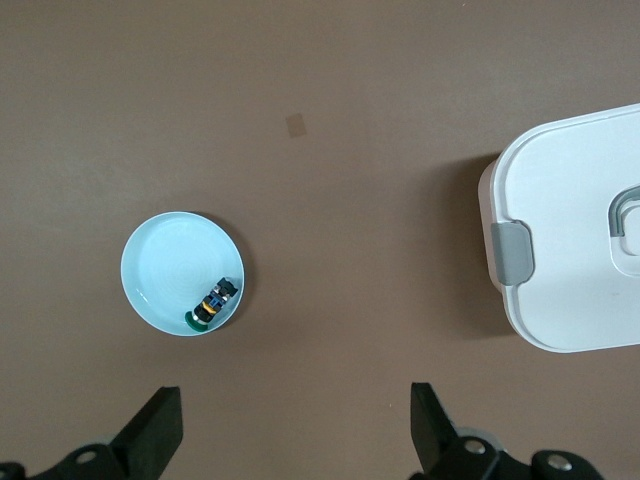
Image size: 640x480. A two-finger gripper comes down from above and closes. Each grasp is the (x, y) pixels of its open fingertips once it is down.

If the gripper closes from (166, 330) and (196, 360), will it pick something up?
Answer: No

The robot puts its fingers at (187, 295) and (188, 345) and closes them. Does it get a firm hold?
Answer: Yes

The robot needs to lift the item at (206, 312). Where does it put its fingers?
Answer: [[196, 295], [217, 333]]

